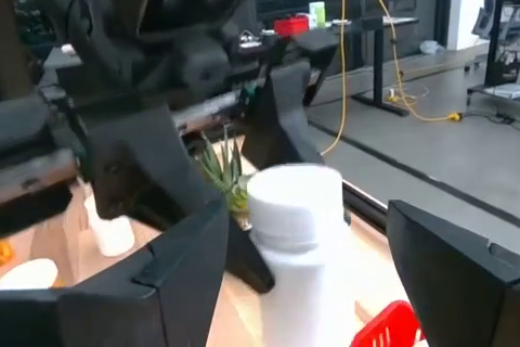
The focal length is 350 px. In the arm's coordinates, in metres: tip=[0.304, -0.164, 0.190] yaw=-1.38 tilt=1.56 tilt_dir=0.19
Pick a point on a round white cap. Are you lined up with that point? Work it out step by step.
Round white cap: pixel (296, 190)
Where the gripper would land if it went straight down: (320, 282)
Offset right in the picture ≈ -0.005 m
Offset up in the picture ≈ 0.015 m
Picture right, in the arm's axes = (cos(yaw), sin(yaw)) = (cos(-1.38), sin(-1.38)) = (0.190, -0.982)
Picture up, in the arm's axes = (-sin(yaw), cos(yaw)) = (0.982, 0.190)
Move = offset right × picture right + offset up × picture up = -0.005 × (0.190, -0.982) + 0.015 × (0.982, 0.190) = (0.014, 0.008) m
New position = tip + move = (0.304, -0.164) + (0.014, 0.008) = (0.318, -0.156) m
Distance to move = √(0.014² + 0.008²) = 0.016 m
Lined up (within 0.02 m)? 0.016 < 0.02, so yes
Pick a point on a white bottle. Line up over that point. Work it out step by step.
White bottle: pixel (300, 231)
Where the gripper would land if it went straight down: (320, 282)
Offset right in the picture ≈ -0.005 m
Offset up in the picture ≈ 0.005 m
Picture right, in the arm's axes = (cos(yaw), sin(yaw)) = (cos(-1.38), sin(-1.38)) = (0.190, -0.982)
Picture up, in the arm's axes = (-sin(yaw), cos(yaw)) = (0.982, 0.190)
Move = offset right × picture right + offset up × picture up = -0.005 × (0.190, -0.982) + 0.005 × (0.982, 0.190) = (0.004, 0.006) m
New position = tip + move = (0.304, -0.164) + (0.004, 0.006) = (0.308, -0.158) m
Distance to move = √(0.004² + 0.006²) = 0.007 m
Already lined up (within 0.02 m)? 0.007 < 0.02, so yes
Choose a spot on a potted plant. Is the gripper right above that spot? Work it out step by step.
Potted plant: pixel (221, 167)
Where the gripper would land if it went straight down: (320, 282)
Offset right in the picture ≈ -0.086 m
Offset up in the picture ≈ 0.260 m
Picture right, in the arm's axes = (cos(yaw), sin(yaw)) = (cos(-1.38), sin(-1.38)) = (0.190, -0.982)
Picture up, in the arm's axes = (-sin(yaw), cos(yaw)) = (0.982, 0.190)
Move = offset right × picture right + offset up × picture up = -0.086 × (0.190, -0.982) + 0.260 × (0.982, 0.190) = (0.239, 0.134) m
New position = tip + move = (0.304, -0.164) + (0.239, 0.134) = (0.543, -0.030) m
Distance to move = √(0.239² + 0.134²) = 0.274 m
Lined up (within 0.02 m)? 0.274 ≥ 0.02, so no
